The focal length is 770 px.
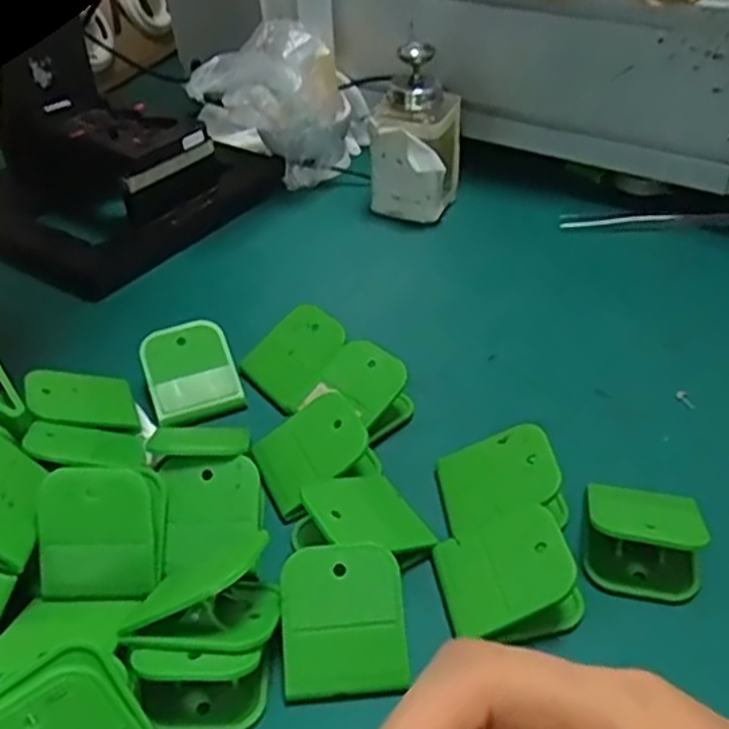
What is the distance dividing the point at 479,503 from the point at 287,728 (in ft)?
0.397

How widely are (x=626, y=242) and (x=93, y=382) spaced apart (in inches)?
13.85

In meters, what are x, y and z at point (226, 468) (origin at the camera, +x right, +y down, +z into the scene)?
(-0.062, 0.047, 0.348)

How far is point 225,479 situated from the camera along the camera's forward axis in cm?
34.6

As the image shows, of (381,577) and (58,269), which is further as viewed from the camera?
(58,269)

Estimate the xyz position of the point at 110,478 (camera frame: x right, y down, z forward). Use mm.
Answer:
(-103, 46, 313)

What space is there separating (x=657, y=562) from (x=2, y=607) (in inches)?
10.49

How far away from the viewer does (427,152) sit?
1.695ft

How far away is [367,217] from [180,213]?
0.137 metres

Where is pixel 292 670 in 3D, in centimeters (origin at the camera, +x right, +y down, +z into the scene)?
(-2.7, 11.6, 29.3)

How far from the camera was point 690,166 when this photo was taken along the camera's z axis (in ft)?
1.685

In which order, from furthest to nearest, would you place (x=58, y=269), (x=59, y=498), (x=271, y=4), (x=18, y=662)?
(x=271, y=4)
(x=58, y=269)
(x=59, y=498)
(x=18, y=662)

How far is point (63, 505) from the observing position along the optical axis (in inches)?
12.34

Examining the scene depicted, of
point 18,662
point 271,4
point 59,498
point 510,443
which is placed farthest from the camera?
point 271,4

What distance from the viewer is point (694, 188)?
0.523 metres

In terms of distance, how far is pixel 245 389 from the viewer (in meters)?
0.429

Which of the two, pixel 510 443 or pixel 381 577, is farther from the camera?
pixel 510 443

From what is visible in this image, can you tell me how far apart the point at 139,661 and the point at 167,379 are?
0.168 m

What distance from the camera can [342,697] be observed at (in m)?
0.292

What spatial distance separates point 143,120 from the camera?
21.86 inches

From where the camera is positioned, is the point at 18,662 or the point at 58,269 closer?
the point at 18,662

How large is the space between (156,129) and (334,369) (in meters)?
0.258

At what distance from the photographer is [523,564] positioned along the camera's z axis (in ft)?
1.011
